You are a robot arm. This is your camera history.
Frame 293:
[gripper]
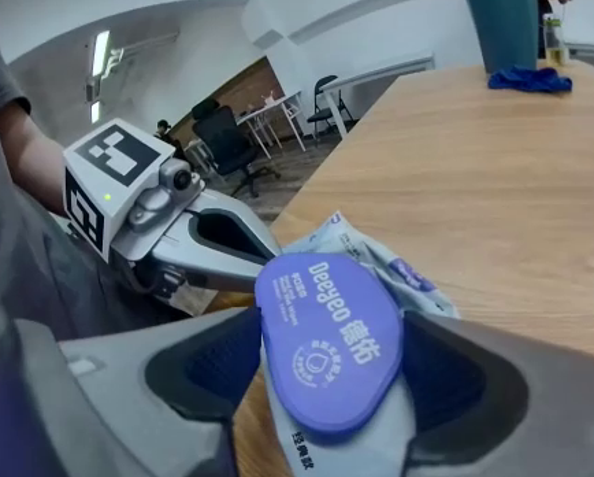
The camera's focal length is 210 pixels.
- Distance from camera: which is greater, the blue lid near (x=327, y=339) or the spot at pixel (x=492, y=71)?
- the spot at pixel (x=492, y=71)
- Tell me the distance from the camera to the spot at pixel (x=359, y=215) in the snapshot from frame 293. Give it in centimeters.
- 20.5 cm
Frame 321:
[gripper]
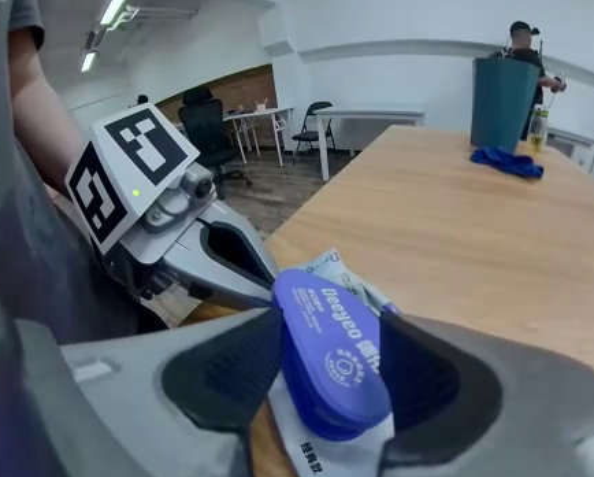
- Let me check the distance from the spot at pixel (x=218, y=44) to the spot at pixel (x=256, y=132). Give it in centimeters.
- 164.1 cm
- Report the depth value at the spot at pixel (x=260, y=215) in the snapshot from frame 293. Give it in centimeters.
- 196.0 cm
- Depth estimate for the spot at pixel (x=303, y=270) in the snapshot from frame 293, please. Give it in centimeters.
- 11.9 cm
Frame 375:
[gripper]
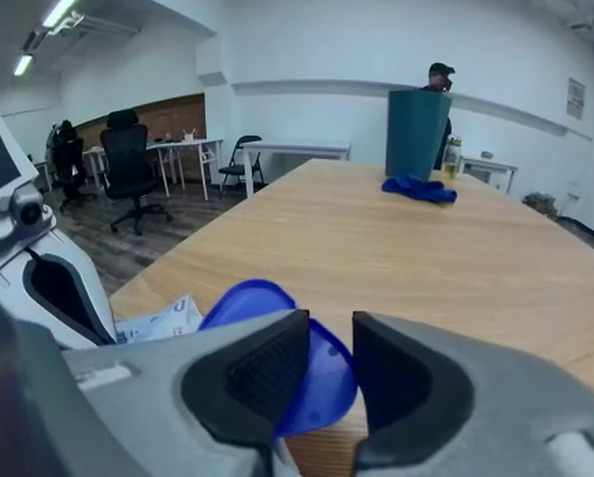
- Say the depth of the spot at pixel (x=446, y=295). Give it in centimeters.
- 18.3 cm
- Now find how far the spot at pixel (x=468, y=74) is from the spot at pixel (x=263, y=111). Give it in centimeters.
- 263.6 cm
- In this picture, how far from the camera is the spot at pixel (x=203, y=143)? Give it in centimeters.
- 225.4 cm
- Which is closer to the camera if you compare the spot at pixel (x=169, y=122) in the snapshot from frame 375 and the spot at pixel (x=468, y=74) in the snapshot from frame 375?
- the spot at pixel (x=468, y=74) in the snapshot from frame 375
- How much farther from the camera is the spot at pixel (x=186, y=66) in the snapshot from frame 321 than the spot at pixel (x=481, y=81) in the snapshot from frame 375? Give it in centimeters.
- 161.2 cm
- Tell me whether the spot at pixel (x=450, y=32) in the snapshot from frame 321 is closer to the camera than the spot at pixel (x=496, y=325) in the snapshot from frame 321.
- no
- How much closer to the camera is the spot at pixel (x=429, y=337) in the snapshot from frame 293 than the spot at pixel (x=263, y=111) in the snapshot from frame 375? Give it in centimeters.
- 235.4 cm
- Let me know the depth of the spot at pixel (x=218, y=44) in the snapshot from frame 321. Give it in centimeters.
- 246.0 cm
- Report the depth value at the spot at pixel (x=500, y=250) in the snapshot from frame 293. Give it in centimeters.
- 10.6 cm
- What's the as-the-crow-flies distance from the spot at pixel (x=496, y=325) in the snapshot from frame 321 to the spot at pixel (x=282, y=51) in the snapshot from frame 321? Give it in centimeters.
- 317.4 cm
